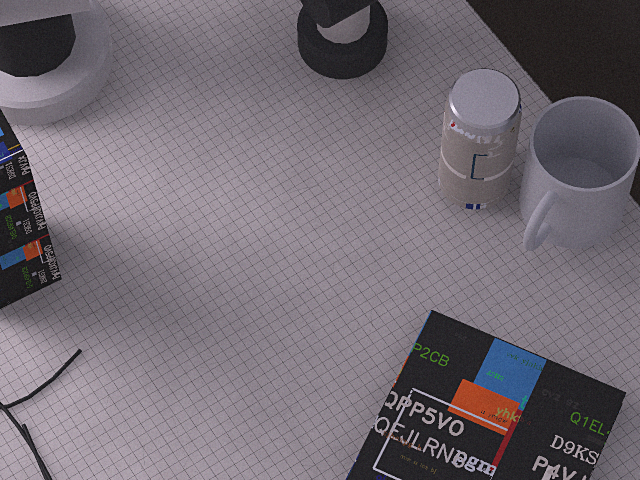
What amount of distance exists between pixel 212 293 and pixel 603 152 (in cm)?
34.6

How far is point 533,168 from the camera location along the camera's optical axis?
4.912ft

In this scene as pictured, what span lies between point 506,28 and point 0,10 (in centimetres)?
68.3

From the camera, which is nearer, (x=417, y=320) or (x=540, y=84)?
(x=417, y=320)

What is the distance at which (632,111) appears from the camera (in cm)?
183.7

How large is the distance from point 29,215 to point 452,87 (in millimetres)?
343

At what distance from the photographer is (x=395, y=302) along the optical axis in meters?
1.54

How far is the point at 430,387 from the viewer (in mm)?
1475

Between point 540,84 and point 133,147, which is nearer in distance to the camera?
point 133,147

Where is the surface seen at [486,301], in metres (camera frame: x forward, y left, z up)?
(1.536, -0.136, -0.050)

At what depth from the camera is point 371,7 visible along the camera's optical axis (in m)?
1.63

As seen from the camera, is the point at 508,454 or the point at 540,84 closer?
the point at 508,454

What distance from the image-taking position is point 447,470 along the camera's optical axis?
1.44m

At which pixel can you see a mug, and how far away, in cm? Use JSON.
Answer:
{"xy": [580, 159], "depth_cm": 159.4}

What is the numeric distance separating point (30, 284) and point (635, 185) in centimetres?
68.6

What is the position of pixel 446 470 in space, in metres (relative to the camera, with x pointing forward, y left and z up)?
(1.443, -0.097, -0.177)

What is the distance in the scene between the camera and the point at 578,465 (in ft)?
4.74

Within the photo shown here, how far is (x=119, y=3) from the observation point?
167.7cm
